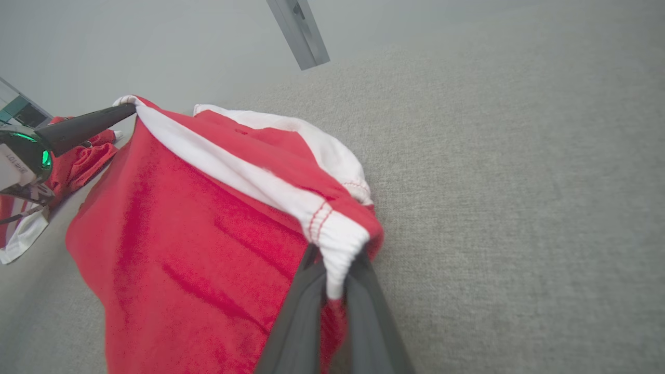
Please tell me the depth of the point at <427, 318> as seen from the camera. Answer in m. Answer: 0.091 metres.
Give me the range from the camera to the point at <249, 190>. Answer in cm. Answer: 13.9 centimetres.
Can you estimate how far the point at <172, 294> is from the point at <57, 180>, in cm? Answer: 32.7 centimetres.
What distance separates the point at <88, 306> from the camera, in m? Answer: 0.165 metres.
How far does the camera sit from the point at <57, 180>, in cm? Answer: 31.3 centimetres.
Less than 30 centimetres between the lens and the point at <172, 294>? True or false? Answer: True.
